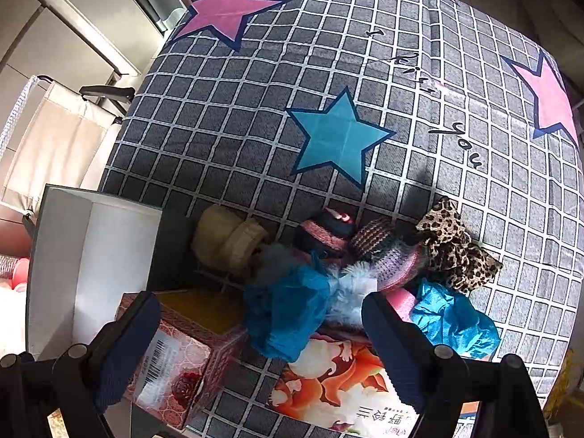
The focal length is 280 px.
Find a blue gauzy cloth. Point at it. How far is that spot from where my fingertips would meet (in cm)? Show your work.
Where the fingertips would meet: at (262, 294), depth ~ 12.9 cm
Blue gauzy cloth: at (285, 313), depth ~ 19.4 cm
Forward = object depth - fingertip depth = 19.4 - 12.9 = 6.5 cm
Right of the fingertips ~ 1.8 cm
Down from the fingertips ~ 3.3 cm
Distance = sqrt(forward**2 + right**2 + down**2) = sqrt(6.5**2 + 1.8**2 + 3.3**2) = 7.5 cm
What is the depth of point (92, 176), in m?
0.775
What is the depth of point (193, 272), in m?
0.310
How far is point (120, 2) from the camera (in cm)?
84.7
